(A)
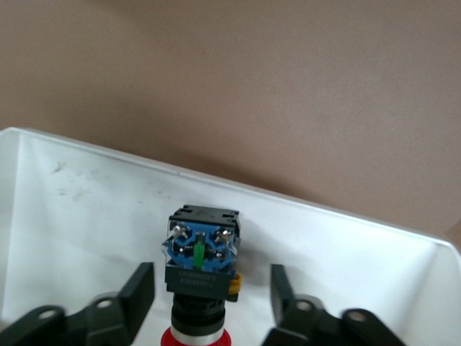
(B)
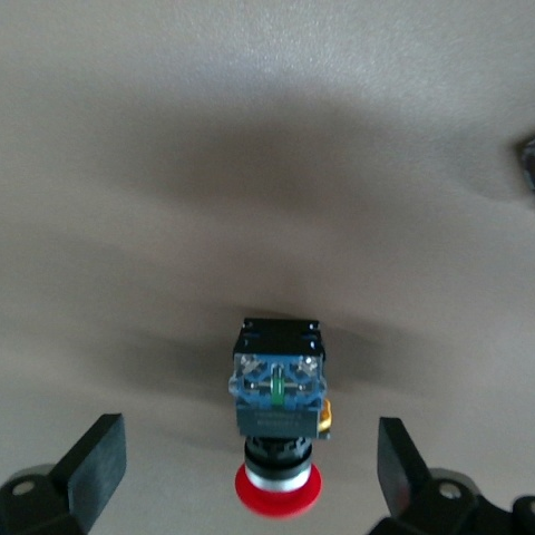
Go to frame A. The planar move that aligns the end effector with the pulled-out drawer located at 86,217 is 88 millimetres to the left and 27 millimetres up.
